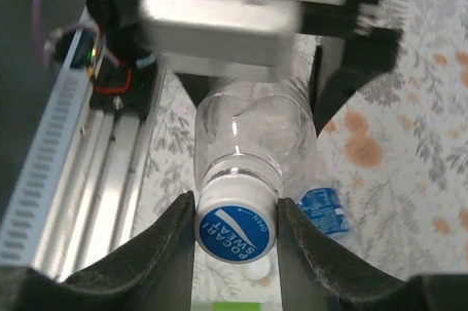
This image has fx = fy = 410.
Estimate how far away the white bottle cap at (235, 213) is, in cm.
14.6
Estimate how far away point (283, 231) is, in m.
0.129
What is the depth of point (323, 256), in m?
0.089
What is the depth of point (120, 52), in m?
0.490
